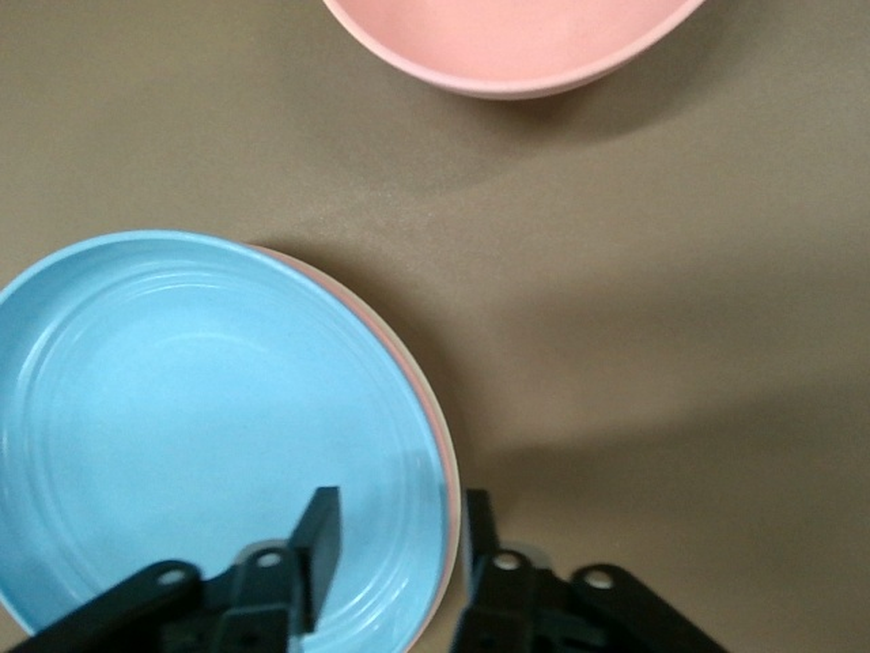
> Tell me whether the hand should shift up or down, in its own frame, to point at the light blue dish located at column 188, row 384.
up
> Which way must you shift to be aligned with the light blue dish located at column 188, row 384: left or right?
left
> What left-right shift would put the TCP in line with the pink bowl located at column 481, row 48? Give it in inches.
1.0 right
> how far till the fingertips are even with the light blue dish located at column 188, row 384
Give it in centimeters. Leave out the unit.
6.4
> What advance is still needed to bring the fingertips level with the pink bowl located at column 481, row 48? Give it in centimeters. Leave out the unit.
3.7
